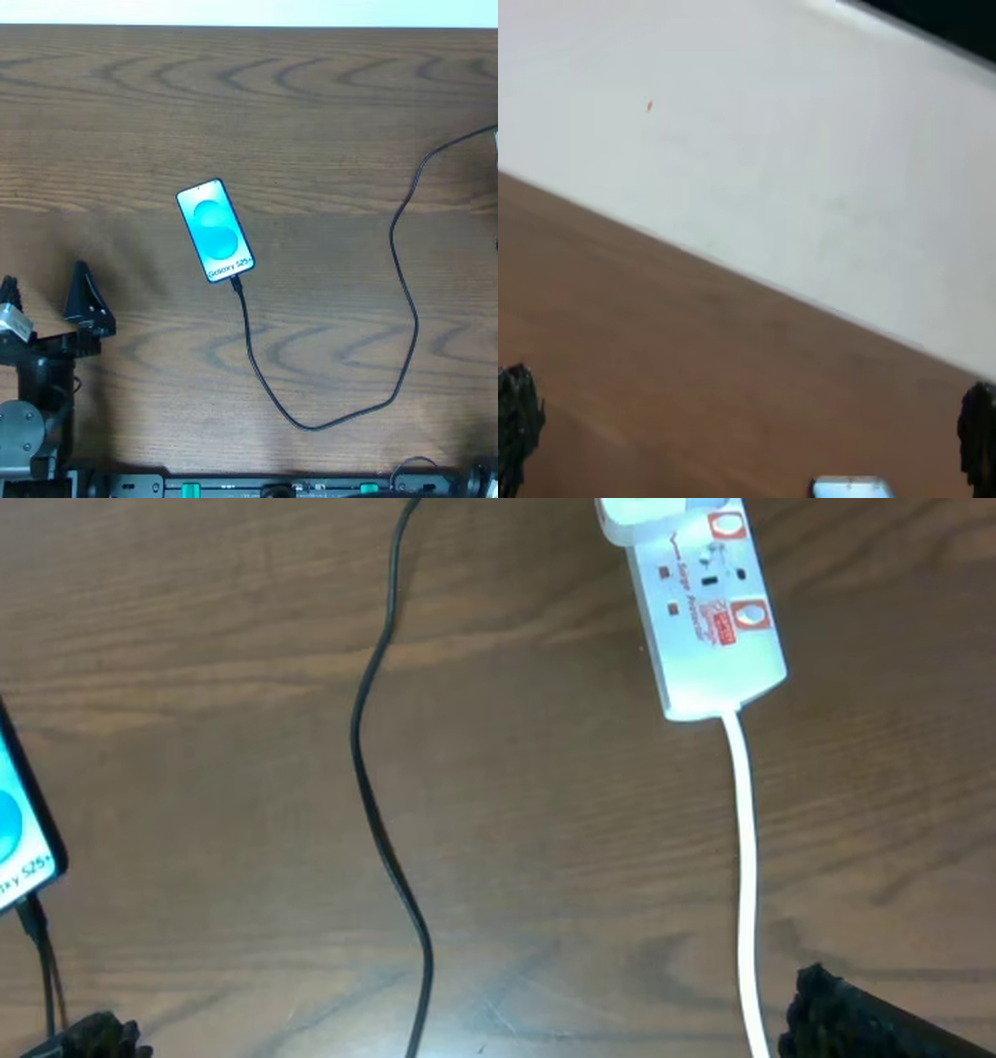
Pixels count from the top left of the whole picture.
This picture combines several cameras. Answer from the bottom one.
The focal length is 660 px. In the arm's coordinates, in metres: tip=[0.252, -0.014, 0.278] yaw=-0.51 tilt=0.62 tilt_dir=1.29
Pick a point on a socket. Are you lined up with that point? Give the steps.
Socket: pixel (705, 587)
Spot straight below the gripper: (519, 954)
Offset right in the picture ≈ 0.107 m
Offset up in the picture ≈ 0.201 m
Picture right, in the arm's axes = (cos(yaw), sin(yaw)) = (cos(-0.51), sin(-0.51)) = (0.873, -0.488)
Picture up, in the arm's axes = (-sin(yaw), cos(yaw)) = (0.488, 0.873)
Move = offset right · picture right + offset up · picture up = 0.107 · (0.873, -0.488) + 0.201 · (0.488, 0.873) = (0.191, 0.123) m
Target = tip + move = (0.252, -0.014) + (0.191, 0.123) = (0.443, 0.109) m
Distance to move = √(0.191² + 0.123²) = 0.227 m
Lined up (within 0.02 m)? 0.227 ≥ 0.02, so no
